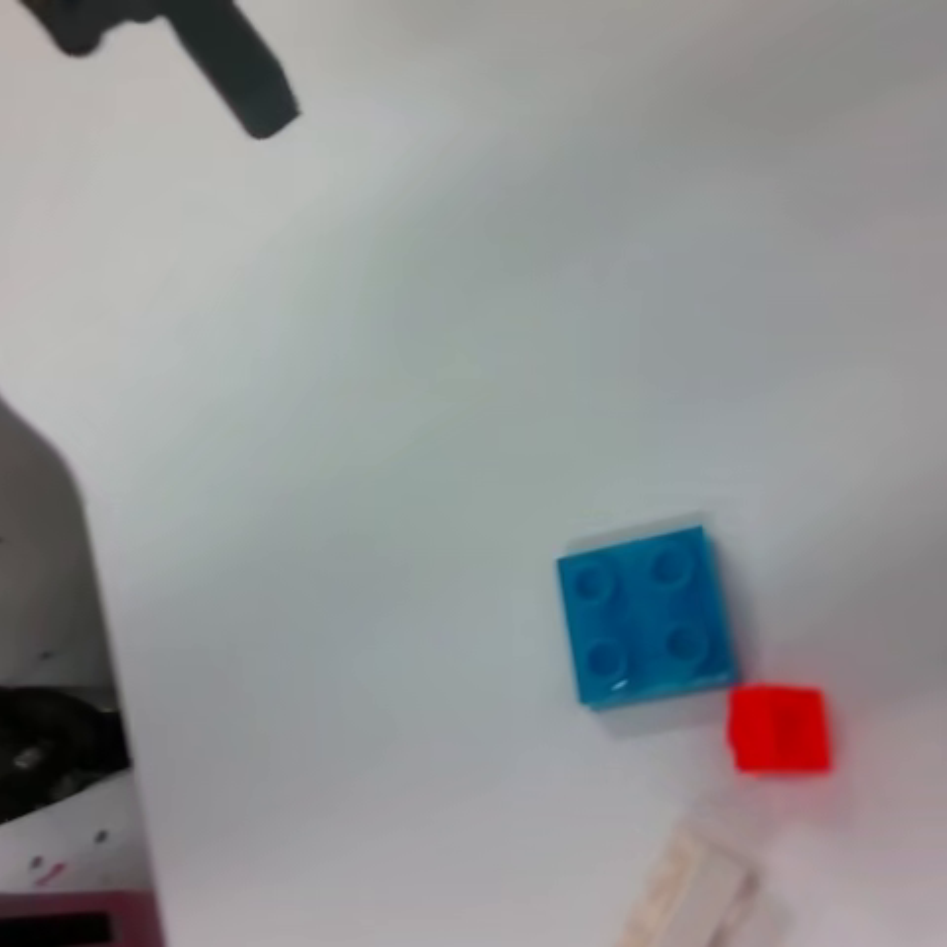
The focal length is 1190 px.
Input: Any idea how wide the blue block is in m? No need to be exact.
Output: 0.03
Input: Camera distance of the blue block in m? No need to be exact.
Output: 0.24
